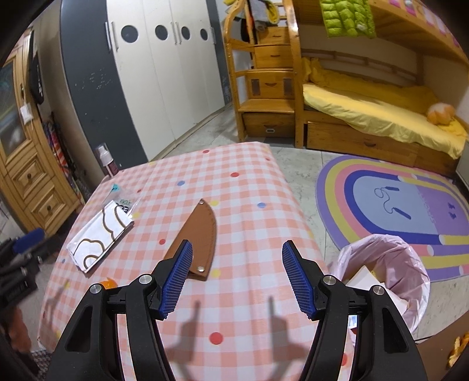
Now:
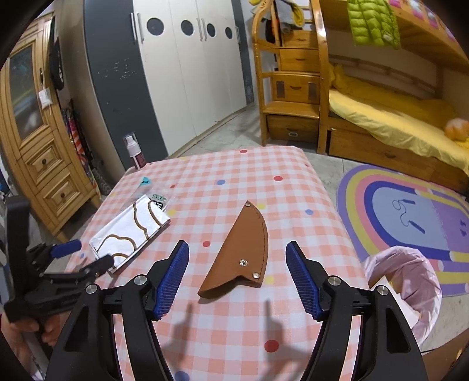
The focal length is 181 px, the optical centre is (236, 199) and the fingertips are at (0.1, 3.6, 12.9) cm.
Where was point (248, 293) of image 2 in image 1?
[195, 286]
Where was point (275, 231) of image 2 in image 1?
[225, 226]
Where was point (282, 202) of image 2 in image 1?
[235, 198]
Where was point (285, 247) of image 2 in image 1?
[233, 241]
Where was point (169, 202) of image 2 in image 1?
[134, 205]
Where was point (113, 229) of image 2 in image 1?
[86, 233]
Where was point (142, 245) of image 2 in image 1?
[109, 246]
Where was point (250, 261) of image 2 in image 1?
[196, 255]
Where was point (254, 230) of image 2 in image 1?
[204, 226]
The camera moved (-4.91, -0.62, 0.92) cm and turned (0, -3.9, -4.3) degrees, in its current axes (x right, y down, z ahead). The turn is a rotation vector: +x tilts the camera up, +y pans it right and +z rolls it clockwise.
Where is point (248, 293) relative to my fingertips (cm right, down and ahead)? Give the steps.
In image 1: (195, 286)
Lens distortion: too large to triangulate
Estimated depth ≈ 16.2 cm
Right of the camera ≈ 1.2 cm
Down from the camera ≈ 9.3 cm
From the fingertips = (right, down, depth) - fingertips = (1.2, 9.3, 16.2) - (0.1, 3.6, 12.9) = (1.1, 5.7, 3.3) cm
If I closed now, would that point be between the fingertips? no
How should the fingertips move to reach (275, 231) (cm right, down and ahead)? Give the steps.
In image 1: (225, 226)
Lens distortion: small
With the camera's turn undone = (225, 226) rotated by (0, 3.9, 4.3) degrees = (235, 226)
Disparity in x = 235 - 275 = -40 px
Pixels from centre = 235 - 236 = -1 px
Depth = (focal length * move right - pixels from centre * move ahead) / disparity = (181 * (-4.91) - (-1) * 0.92) / (-40) = (-888.71 - (-0.92)) / (-40) = -887.79 / (-40) = 22.2 cm
Right of the camera ≈ 4.8 cm
Down from the camera ≈ 4.1 cm
From the fingertips = (right, down, depth) - fingertips = (4.8, 4.1, 22.2) - (0.1, 3.6, 12.9) = (4.7, 0.5, 9.3) cm
If I closed now, would that point be between the fingertips? no
